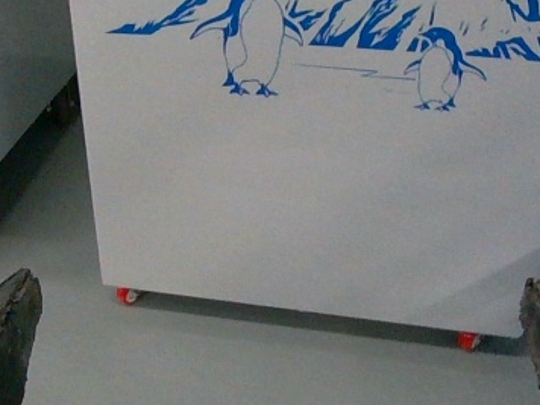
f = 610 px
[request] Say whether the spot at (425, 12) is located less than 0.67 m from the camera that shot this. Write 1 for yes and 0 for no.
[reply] 1
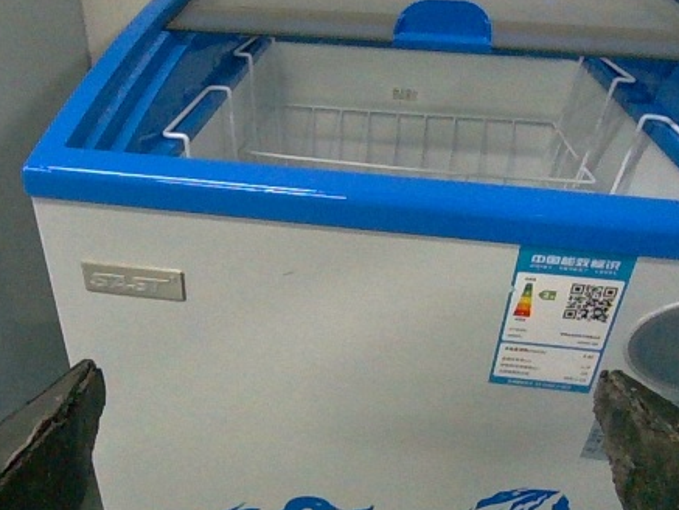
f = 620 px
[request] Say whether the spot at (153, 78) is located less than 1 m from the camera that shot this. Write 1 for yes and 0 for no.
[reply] 1
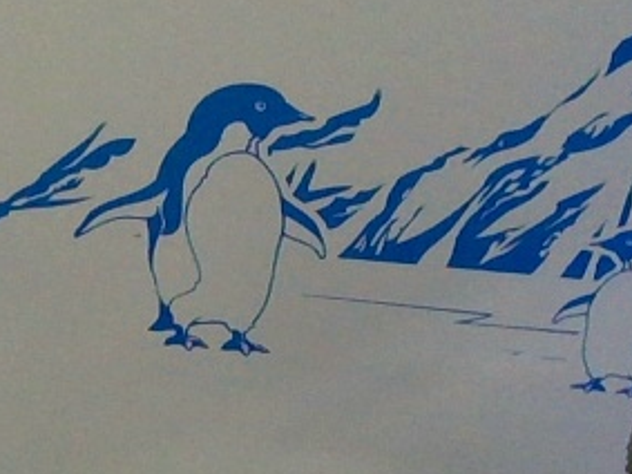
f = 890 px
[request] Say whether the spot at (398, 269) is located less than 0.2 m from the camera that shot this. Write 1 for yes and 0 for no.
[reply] 0
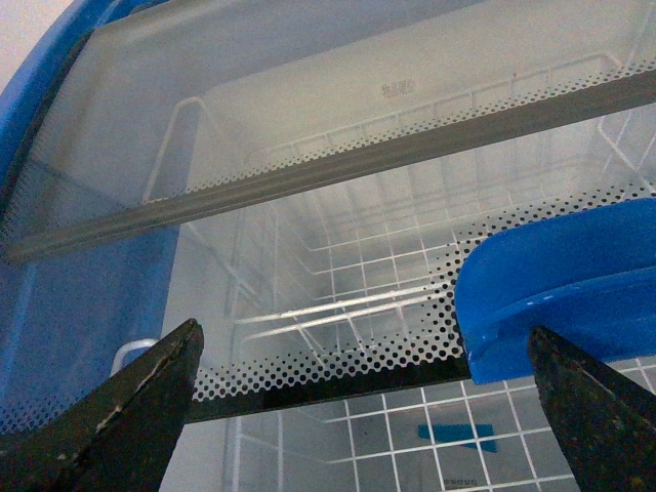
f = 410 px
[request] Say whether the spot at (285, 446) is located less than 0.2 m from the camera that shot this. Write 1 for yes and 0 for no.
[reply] 0
